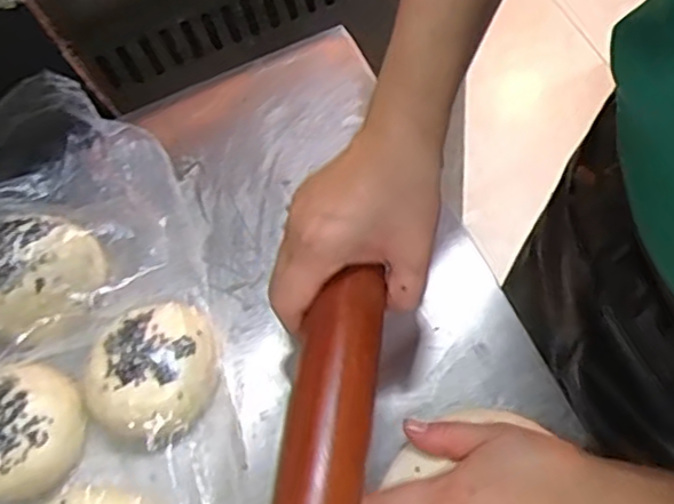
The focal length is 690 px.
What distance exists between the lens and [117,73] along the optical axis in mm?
656

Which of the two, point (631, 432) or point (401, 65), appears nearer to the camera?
point (401, 65)

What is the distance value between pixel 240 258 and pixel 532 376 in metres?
0.214

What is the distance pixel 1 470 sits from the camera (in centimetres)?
42.3

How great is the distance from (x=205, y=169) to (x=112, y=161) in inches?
2.87

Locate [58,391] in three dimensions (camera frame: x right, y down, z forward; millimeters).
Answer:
(-169, 85, 440)

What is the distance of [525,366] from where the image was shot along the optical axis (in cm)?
43.7

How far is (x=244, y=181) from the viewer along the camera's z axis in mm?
525

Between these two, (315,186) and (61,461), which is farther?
(61,461)

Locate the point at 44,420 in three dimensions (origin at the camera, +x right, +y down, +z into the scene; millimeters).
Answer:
(-174, 100, 431)

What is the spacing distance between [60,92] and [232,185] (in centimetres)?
14.0

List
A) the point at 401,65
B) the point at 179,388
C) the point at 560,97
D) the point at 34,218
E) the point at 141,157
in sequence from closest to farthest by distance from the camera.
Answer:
the point at 401,65 → the point at 179,388 → the point at 34,218 → the point at 141,157 → the point at 560,97

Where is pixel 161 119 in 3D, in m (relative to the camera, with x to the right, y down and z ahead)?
(-0.138, -0.105, 0.552)

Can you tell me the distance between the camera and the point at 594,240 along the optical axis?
0.412m

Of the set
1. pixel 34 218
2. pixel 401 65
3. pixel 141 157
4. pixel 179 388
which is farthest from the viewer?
pixel 141 157

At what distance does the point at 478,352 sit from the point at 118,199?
11.18 inches

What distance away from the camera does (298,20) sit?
681mm

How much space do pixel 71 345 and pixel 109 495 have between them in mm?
95

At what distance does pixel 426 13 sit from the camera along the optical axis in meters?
0.367

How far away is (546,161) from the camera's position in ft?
5.020

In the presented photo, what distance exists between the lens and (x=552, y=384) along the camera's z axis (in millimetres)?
431

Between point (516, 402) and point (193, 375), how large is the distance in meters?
0.200
